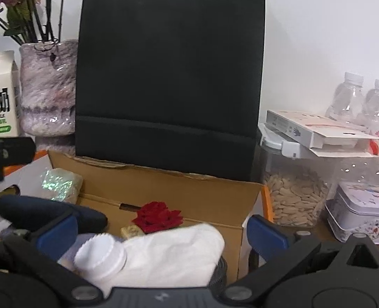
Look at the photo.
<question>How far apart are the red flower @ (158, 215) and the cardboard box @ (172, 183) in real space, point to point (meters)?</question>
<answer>0.049 metres</answer>
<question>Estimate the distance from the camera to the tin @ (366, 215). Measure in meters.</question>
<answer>0.289 metres</answer>
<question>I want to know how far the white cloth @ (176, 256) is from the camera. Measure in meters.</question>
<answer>0.181 metres</answer>
